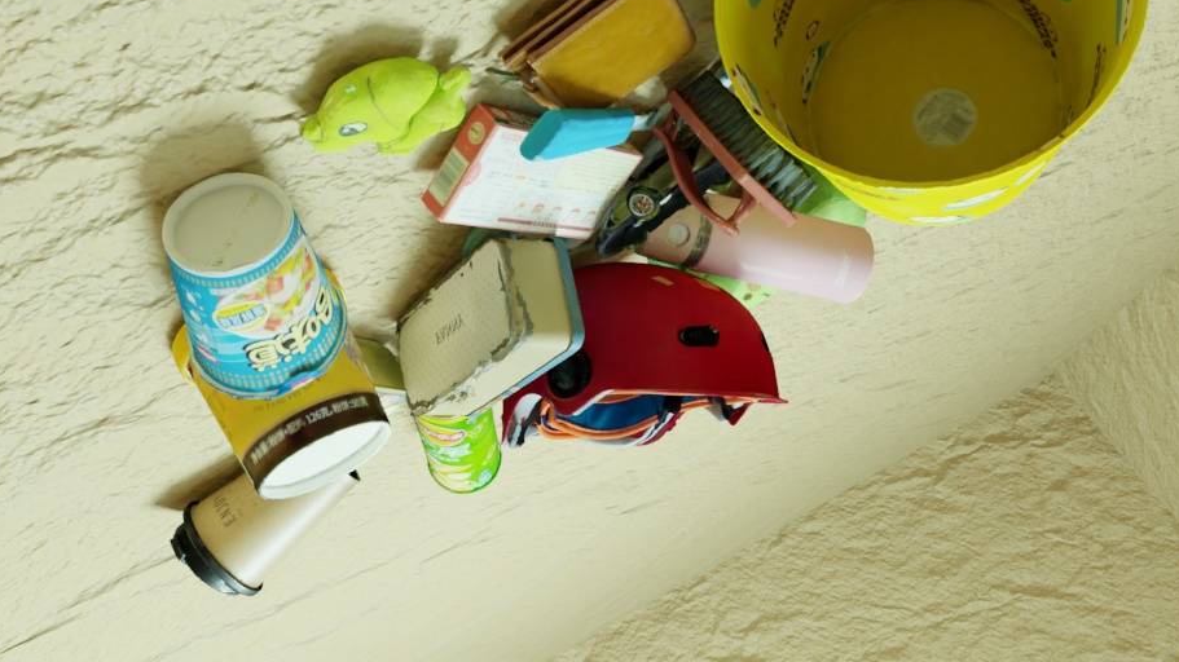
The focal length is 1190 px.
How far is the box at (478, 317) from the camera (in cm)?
85.3
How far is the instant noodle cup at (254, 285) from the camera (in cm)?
67.8
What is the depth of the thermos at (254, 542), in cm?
97.7
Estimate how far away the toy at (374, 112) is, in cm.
66.6
